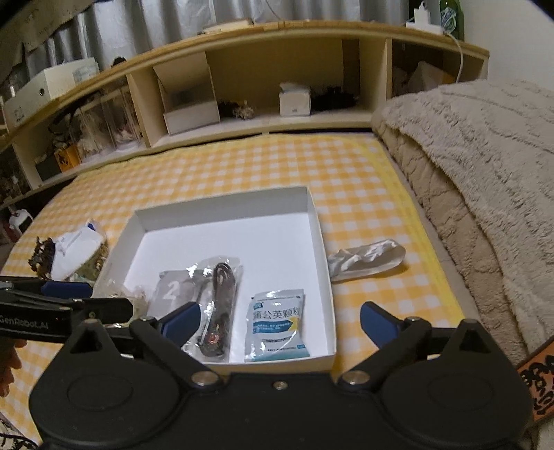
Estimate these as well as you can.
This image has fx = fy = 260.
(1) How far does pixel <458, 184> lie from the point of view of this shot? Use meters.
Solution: 0.305 meters
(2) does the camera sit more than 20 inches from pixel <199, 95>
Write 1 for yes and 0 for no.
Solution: 1
